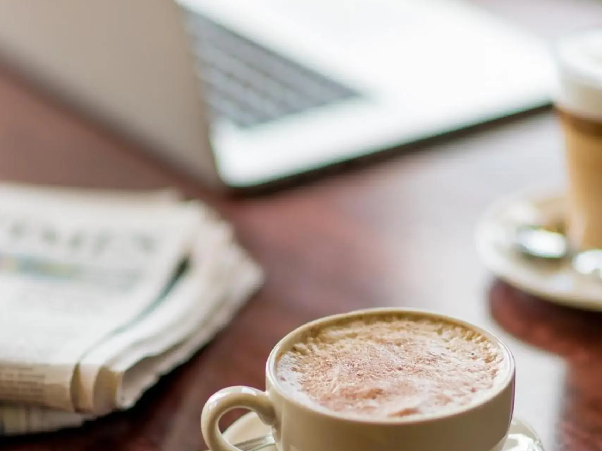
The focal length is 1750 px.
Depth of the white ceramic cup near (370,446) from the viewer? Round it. 0.71 meters
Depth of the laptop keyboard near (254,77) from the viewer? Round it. 1.25 meters
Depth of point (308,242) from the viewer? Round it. 1.04 meters
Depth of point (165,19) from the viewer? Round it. 1.06 meters
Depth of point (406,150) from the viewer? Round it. 1.15 meters
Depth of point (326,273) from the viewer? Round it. 1.00 meters
